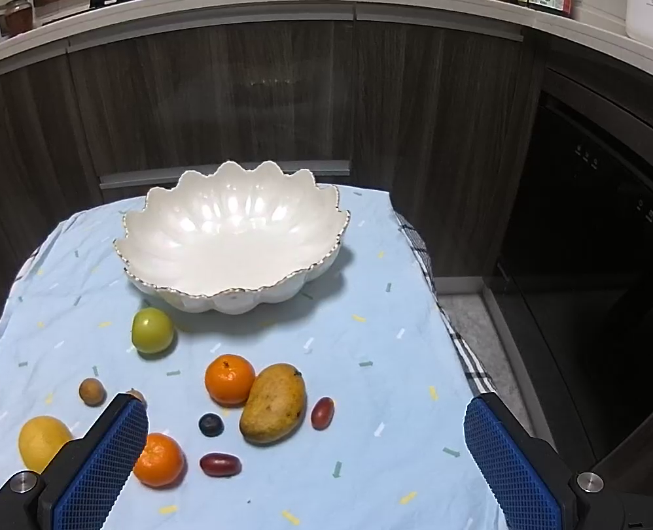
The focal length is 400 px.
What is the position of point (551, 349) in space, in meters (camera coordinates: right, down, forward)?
(0.479, 0.173, 0.751)

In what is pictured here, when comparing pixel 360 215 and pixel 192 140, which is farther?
pixel 192 140

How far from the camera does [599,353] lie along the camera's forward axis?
593mm

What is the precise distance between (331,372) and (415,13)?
2.176 feet

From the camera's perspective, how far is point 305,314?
43.9 centimetres

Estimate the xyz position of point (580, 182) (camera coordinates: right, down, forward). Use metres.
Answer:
(0.468, -0.155, 0.629)

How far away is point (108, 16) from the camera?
1.899 ft

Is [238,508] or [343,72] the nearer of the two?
[238,508]

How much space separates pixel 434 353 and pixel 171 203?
0.399m

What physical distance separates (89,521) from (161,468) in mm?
236

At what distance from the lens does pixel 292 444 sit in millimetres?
318

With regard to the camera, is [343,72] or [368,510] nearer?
[368,510]

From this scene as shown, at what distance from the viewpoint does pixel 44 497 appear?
0.184 feet

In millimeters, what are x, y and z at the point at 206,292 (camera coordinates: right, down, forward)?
(-140, 32, 457)

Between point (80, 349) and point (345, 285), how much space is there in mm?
316

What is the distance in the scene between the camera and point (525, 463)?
7.4cm

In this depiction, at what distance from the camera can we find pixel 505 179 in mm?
883

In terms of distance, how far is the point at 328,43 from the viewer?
2.253 ft

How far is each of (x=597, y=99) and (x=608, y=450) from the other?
603 mm

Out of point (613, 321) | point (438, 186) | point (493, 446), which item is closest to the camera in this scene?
point (493, 446)

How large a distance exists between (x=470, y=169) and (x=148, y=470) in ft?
2.819

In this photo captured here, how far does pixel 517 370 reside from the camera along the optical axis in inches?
35.23

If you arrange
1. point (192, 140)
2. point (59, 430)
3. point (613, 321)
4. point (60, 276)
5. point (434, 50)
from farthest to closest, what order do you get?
point (192, 140), point (434, 50), point (613, 321), point (60, 276), point (59, 430)
